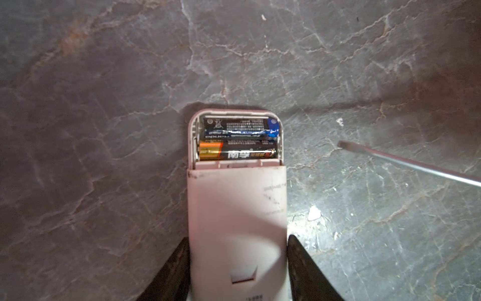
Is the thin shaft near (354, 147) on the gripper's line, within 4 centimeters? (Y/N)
N

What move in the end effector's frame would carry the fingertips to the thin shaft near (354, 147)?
8.0 centimeters to the right; 3.7 centimeters up; 4.1 centimeters forward

